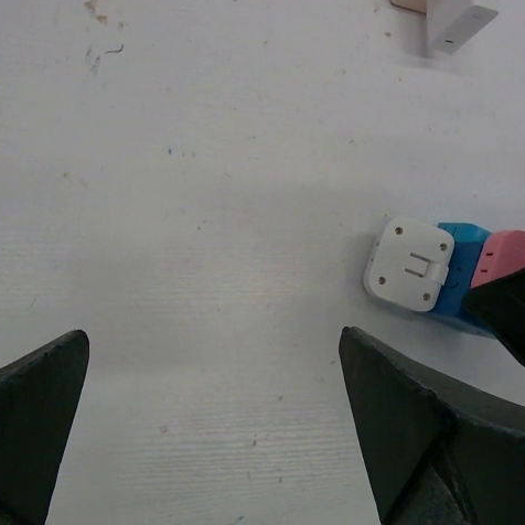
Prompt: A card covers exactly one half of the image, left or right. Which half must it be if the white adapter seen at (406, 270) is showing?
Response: Left.

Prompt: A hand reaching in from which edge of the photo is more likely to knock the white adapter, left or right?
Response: Right.

